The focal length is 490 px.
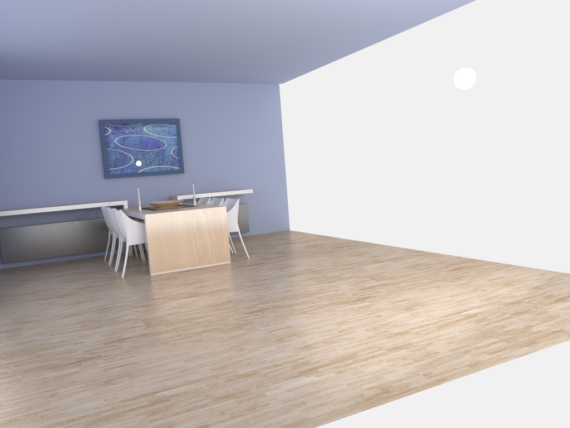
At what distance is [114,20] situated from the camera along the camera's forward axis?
16.0ft

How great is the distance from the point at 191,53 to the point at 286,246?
117 inches

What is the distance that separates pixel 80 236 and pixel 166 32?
3656mm

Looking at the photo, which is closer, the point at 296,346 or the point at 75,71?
the point at 296,346

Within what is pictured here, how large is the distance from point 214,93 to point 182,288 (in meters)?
4.50

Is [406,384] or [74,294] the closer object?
[406,384]

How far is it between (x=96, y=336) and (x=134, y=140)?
4818mm

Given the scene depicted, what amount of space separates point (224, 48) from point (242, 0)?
169cm

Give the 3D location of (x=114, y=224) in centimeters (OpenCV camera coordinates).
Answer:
(-219, 14, 636)

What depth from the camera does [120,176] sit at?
25.5ft

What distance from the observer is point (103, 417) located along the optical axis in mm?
2337

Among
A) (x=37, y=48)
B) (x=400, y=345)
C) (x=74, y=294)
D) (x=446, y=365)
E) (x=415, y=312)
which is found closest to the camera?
(x=446, y=365)

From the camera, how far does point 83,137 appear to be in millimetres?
7563

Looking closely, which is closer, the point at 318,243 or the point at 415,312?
the point at 415,312

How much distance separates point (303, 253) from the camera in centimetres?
651

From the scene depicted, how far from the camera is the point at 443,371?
256 cm

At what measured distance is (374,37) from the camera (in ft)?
20.4

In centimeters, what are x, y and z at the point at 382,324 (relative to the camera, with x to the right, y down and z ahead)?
(67, 76, 339)

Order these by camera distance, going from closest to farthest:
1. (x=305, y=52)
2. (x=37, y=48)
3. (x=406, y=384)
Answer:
(x=406, y=384) < (x=37, y=48) < (x=305, y=52)

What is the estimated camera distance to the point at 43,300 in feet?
16.1

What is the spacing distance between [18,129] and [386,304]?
603 centimetres

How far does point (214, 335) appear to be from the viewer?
3.42 meters

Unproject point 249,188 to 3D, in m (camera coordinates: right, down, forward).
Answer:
(-0.64, -0.45, 8.84)
